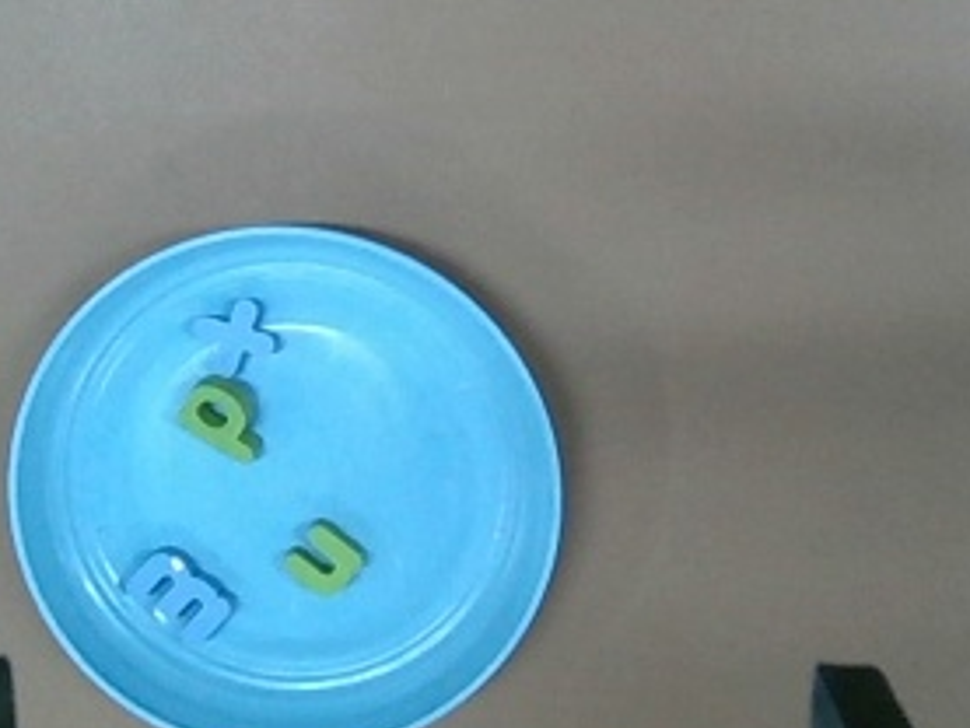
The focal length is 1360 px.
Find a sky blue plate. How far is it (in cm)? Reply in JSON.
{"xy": [288, 491], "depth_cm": 50.6}
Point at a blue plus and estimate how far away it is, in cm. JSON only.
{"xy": [243, 337], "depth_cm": 49.4}
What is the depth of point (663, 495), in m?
0.512
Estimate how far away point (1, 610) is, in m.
0.518
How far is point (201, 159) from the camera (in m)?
0.498
